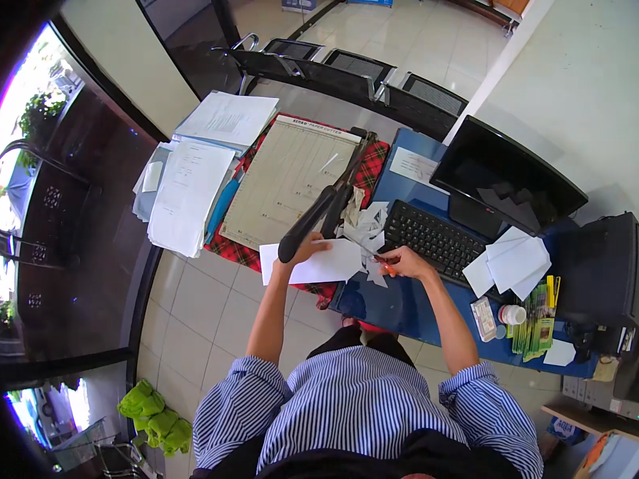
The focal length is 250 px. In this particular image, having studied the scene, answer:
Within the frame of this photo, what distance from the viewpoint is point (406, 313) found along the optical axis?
2.539 ft

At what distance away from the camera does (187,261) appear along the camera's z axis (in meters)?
1.47

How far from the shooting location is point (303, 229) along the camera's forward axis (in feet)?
0.95

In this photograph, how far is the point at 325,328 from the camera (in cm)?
141.9

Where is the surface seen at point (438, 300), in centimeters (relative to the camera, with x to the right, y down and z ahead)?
(23.7, 12.4, 44.1)

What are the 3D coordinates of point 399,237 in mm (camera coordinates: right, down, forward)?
(207, -7, 613)

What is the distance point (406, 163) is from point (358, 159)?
160 mm

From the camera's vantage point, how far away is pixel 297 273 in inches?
23.29

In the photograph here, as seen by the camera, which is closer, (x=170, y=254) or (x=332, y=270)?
(x=332, y=270)

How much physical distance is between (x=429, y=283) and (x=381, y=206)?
0.870 feet

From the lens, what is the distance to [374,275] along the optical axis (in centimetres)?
60.6

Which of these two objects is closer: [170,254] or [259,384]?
[259,384]

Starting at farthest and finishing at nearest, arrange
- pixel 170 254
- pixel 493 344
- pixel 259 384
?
pixel 170 254 > pixel 493 344 > pixel 259 384

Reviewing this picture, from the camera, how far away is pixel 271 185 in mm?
658

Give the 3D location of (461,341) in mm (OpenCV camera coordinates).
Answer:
(258, 193, 372)

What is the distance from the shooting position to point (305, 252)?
21.07 inches

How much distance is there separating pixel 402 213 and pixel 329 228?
0.656 feet

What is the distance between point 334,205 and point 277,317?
31.7cm

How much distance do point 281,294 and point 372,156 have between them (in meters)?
0.48

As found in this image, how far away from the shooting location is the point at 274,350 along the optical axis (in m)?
0.41

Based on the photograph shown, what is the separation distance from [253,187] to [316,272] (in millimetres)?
298

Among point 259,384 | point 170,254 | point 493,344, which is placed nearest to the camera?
point 259,384
